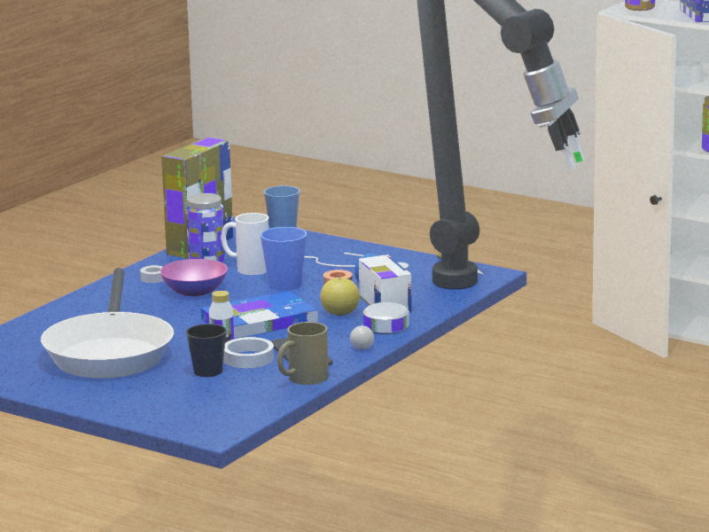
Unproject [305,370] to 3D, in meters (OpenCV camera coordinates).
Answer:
(-0.086, 0.183, 4.000)

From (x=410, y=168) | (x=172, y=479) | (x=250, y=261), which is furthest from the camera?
(x=410, y=168)

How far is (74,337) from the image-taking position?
13.815 ft

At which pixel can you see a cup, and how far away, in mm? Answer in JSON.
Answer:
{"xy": [282, 206], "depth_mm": 4735}

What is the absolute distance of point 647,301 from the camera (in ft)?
20.29

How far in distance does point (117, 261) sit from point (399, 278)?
283.6 cm

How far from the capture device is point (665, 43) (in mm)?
5905

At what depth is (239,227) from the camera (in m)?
4.54

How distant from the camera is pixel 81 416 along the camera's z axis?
3896 millimetres

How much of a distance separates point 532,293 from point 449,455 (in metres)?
1.18

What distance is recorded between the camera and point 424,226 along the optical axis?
7287 millimetres

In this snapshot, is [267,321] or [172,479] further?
[172,479]

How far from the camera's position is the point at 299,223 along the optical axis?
7.34 m

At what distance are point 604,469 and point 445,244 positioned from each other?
49.63 inches

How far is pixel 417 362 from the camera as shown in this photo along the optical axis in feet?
20.28

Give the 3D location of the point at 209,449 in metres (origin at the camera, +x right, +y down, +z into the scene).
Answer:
(-0.239, 0.302, 3.755)

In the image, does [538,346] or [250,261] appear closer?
[250,261]

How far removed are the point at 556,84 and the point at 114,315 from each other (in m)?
0.92

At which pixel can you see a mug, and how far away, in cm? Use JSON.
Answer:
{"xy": [306, 354], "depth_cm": 399.0}
